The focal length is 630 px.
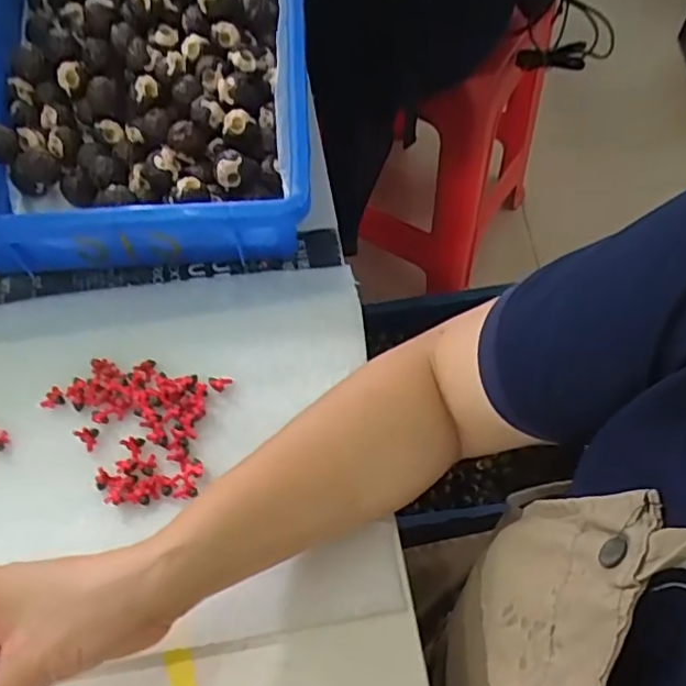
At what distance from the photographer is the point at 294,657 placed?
333 mm

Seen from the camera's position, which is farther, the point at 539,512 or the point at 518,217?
the point at 518,217

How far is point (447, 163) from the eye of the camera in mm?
1177

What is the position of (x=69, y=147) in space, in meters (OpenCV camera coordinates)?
(-0.201, -0.135, 0.516)

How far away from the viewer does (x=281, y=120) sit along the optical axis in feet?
1.620

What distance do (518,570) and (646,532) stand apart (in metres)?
0.080

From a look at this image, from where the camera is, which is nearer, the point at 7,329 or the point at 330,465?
the point at 330,465

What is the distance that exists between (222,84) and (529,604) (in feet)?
1.372

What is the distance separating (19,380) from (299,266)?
0.207 m

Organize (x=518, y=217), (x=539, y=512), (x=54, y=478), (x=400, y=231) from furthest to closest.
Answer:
(x=518, y=217) → (x=400, y=231) → (x=54, y=478) → (x=539, y=512)

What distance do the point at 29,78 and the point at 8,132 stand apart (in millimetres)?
62

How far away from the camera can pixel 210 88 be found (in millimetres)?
519

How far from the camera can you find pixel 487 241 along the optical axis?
1.547m

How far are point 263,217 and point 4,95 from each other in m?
0.260

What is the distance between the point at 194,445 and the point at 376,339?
2.582 feet

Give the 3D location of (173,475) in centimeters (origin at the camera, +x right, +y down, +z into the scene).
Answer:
(-10.6, 8.6, 39.1)

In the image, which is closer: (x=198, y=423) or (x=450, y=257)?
(x=198, y=423)

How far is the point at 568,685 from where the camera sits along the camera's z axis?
0.206 metres

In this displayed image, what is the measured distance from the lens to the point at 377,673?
12.94 inches

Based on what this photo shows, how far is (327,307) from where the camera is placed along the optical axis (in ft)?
1.485

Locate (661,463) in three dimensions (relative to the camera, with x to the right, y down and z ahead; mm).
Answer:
(117, 45, 225)

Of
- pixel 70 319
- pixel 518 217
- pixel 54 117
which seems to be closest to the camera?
pixel 70 319

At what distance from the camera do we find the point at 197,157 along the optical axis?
0.499 metres
